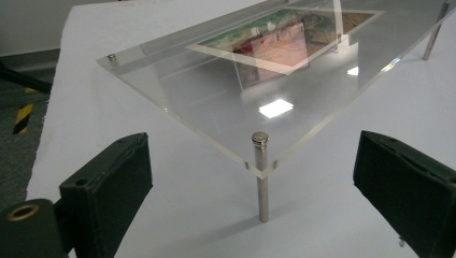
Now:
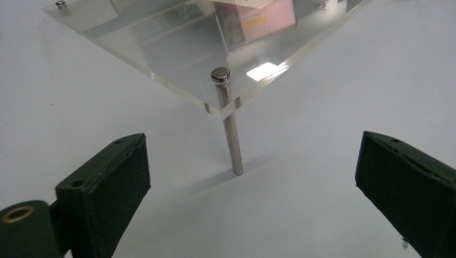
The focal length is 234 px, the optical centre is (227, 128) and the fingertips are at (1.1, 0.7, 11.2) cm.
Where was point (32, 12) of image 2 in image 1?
[87, 62]
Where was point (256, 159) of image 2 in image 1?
[281, 207]
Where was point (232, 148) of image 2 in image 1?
[261, 199]
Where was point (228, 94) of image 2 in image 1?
[265, 154]
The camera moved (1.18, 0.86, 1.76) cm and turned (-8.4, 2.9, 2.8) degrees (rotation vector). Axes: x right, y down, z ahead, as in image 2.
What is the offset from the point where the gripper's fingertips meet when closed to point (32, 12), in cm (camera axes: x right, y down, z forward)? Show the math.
Same point in image 1: (87, 62)
Lens distortion: small
With the camera's turn undone = (87, 62) rotated by (8.4, -2.9, -2.8) degrees = (58, 28)
Disparity in x = 58 - 32 = 26 px
Pixels from centre = 58 - 227 = -169 px
Depth = (focal length · move right - pixels from centre · move ahead) / disparity = (234 · 1.18 - (-169) · 1.76) / 26 = (276.12 - (-297.44)) / 26 = 573.56 / 26 = 22.1 cm
Right of the camera ≈ -18.6 cm
Down from the camera ≈ -11.2 cm
From the fingertips = (right, down, depth) - fingertips = (-18.6, -11.2, 22.1) - (1.1, 0.7, 11.2) = (-19.7, -11.9, 10.9) cm
Between the fingers? no
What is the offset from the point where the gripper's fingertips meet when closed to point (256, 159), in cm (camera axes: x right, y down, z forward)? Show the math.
Same point in image 1: (281, 207)
Lens distortion: small
With the camera's turn undone = (281, 207) rotated by (8.4, -2.9, -2.8) degrees = (270, 167)
Disparity in x = 270 - 256 = 14 px
Pixels from centre = 270 - 227 = 43 px
Depth = (focal length · move right - pixels from centre · move ahead) / disparity = (234 · 1.18 - 43 · 1.76) / 14 = (276.12 - 75.68) / 14 = 200.44 / 14 = 14.3 cm
Right of the camera = (x - centre x) · depth / focal length = (256 - 227) · 14.3 / 234 = 1.8 cm
Down from the camera = (y - centre y) · depth / focal length = (159 - 128) · 14.3 / 234 = 1.9 cm
From the fingertips = (right, down, depth) - fingertips = (1.8, 1.9, 14.3) - (1.1, 0.7, 11.2) = (0.7, 1.2, 3.1) cm
Between the fingers? no
